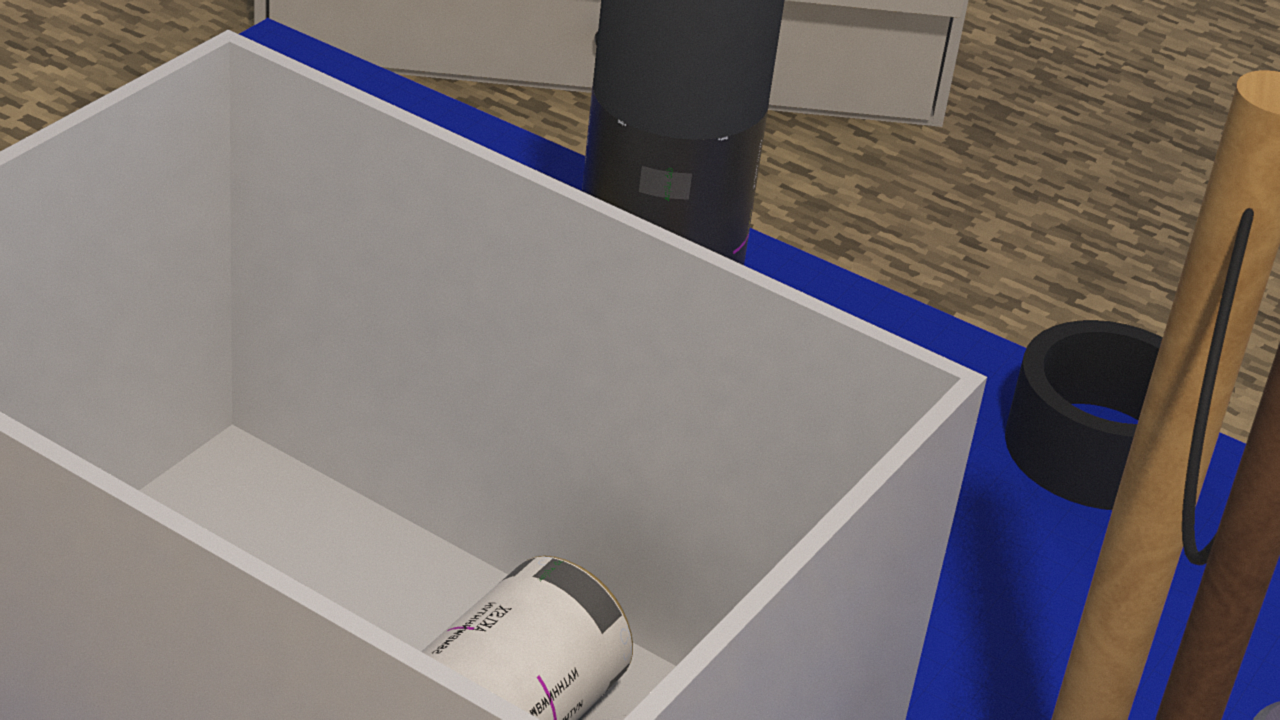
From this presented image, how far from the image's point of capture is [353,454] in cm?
112.1

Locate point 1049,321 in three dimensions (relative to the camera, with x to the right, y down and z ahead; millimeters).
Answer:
(420, -39, 2412)

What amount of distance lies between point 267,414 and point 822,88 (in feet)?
5.245

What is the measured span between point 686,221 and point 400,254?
180 millimetres

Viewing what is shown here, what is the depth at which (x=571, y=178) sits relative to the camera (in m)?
1.378

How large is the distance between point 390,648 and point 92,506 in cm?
12.7

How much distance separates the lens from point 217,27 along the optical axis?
2.716 m

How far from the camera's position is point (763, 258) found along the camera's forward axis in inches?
52.44

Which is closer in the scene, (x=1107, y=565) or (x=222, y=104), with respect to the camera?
(x=1107, y=565)

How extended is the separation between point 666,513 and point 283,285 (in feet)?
0.712

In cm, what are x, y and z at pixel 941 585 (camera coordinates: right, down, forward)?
(14.4, 10.8, 112.7)

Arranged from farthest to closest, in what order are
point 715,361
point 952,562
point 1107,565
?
point 952,562 → point 715,361 → point 1107,565

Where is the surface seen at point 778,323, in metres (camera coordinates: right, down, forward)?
(0.055, -0.014, 0.930)

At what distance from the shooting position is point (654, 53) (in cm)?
110.7

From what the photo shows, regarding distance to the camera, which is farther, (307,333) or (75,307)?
(307,333)

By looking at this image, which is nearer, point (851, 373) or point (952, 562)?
point (851, 373)

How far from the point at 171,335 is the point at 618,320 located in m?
0.235

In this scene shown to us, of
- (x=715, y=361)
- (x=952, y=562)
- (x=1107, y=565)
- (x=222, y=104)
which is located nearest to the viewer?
(x=1107, y=565)

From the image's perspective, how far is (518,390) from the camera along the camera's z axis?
3.393ft

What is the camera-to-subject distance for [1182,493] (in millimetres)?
849

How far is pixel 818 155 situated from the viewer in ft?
8.608

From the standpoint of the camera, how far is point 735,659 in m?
0.777

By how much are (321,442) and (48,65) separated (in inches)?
63.31
